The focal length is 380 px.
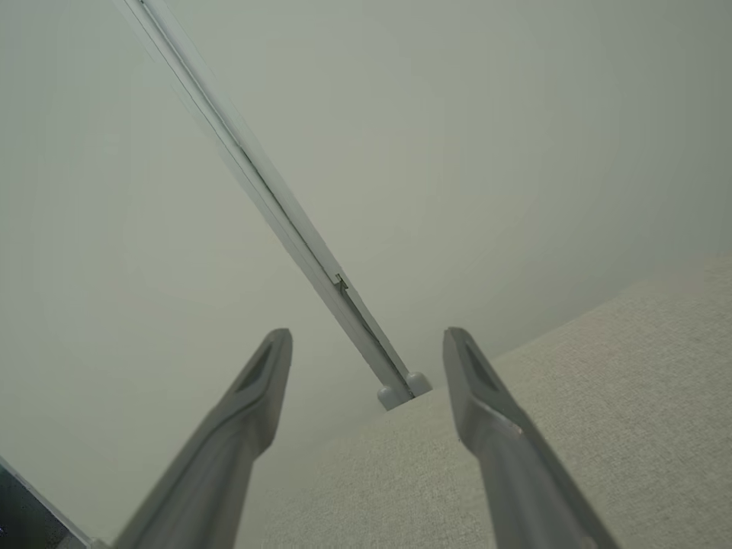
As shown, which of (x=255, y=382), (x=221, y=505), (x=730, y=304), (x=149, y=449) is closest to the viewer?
(x=221, y=505)

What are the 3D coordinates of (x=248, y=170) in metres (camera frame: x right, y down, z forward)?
(-0.213, -0.188, 0.696)

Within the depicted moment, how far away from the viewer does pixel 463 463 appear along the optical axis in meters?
0.31

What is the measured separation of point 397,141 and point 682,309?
480mm

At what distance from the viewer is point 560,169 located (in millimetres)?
662

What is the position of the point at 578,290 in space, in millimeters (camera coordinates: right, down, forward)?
(403, 30, 712)

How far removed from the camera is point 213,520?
0.06 metres

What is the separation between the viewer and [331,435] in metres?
0.82

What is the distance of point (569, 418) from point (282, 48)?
67.1 centimetres

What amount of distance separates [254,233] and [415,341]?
0.38m

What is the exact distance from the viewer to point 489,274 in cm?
71.6

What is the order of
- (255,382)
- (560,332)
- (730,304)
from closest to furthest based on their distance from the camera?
(255,382) < (730,304) < (560,332)

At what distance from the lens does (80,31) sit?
64.2cm

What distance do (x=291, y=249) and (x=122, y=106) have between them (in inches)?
15.14

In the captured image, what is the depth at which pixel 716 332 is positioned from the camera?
299mm

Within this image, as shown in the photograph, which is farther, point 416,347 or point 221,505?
point 416,347

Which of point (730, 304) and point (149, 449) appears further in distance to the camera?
point (149, 449)

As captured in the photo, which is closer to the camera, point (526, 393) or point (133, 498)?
point (526, 393)

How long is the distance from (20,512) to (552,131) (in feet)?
7.86

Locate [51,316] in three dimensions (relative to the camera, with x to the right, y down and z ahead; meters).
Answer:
(-0.680, 0.089, 0.788)

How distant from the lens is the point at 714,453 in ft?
0.71

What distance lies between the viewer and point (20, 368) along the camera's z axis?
823 mm

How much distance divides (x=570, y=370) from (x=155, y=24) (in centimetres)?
79.8
